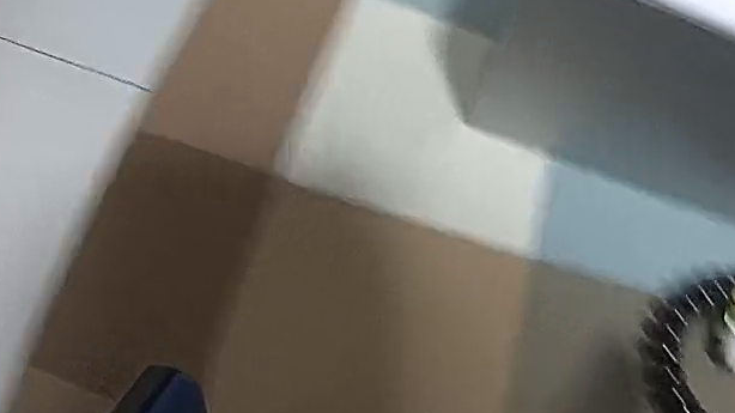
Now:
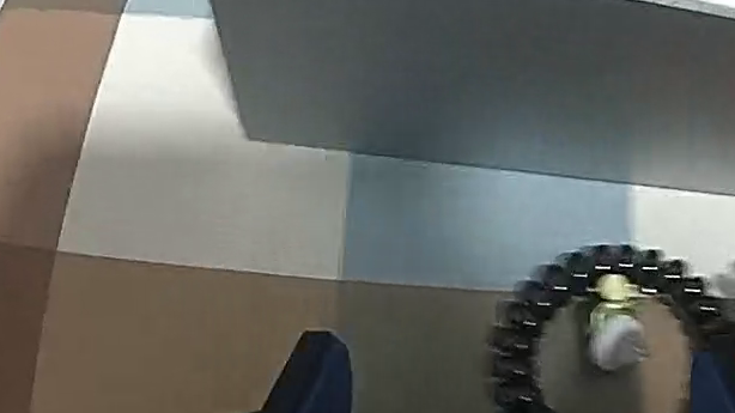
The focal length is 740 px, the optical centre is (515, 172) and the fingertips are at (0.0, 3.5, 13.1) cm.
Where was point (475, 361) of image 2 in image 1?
[631, 342]
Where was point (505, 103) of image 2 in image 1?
[678, 139]
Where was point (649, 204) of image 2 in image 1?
out of view
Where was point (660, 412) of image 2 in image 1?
out of view
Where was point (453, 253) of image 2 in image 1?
[622, 251]
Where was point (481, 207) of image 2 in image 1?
[646, 218]
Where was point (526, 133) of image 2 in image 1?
[688, 167]
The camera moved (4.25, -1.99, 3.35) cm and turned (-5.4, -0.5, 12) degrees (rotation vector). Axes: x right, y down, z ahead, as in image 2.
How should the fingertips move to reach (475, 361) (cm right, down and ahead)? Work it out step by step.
Match in image 1: (631, 342)
Lens distortion: small
With the camera's turn undone = (631, 342) rotated by (5.4, 0.5, -12) degrees = (661, 243)
Parallax in x = 661 - 475 = 186 px
Pixels from centre = 661 - 515 = 146 px
Depth = (focal length * move right - pixels from centre * move ahead) / parallax = (740 * 4.25 - 146 * 3.35) / 186 = (3145 - 489.1) / 186 = 2655.9 / 186 = 14.3 cm
Right of the camera = (x - centre x) * depth / focal length = (475 - 515) * 14.3 / 740 = -0.8 cm
Down from the camera = (y - centre y) * depth / focal length = (361 - 172) * 14.3 / 740 = 3.7 cm
Offset = (right, down, depth) - fingertips = (-0.8, 3.7, 14.3) - (0.0, 3.5, 13.1) = (-0.8, 0.2, 1.2) cm
Between the fingers? maybe
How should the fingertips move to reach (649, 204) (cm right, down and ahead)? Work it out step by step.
Match in image 1: out of view, so can't triangulate
Depth by eye ~ 16.6 cm
Right of the camera = (x - centre x) * depth / focal length = (649 - 515) * 16.6 / 740 = 3.0 cm
Down from the camera = (y - centre y) * depth / focal length = (204 - 172) * 16.6 / 740 = 0.7 cm
Offset = (right, down, depth) - fingertips = (3.0, 0.7, 16.6) - (0.0, 3.5, 13.1) = (3.0, -2.8, 3.5) cm
Between the fingers? no
